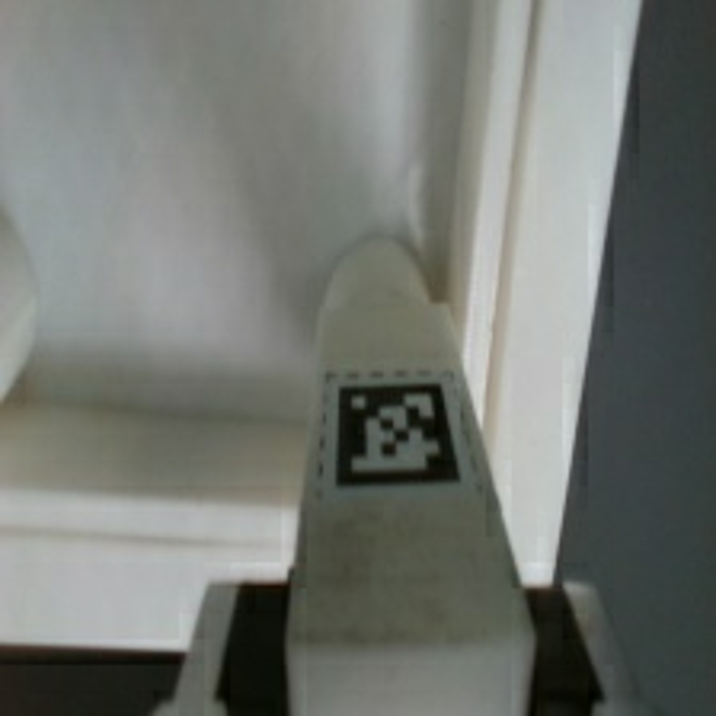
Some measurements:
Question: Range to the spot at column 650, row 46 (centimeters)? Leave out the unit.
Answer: 13

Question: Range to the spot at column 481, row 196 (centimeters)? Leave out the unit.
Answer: 12

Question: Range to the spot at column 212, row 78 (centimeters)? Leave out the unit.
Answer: 13

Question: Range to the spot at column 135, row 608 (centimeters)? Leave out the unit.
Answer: 14

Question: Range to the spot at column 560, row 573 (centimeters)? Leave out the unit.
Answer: 17

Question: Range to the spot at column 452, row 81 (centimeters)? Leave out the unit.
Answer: 13

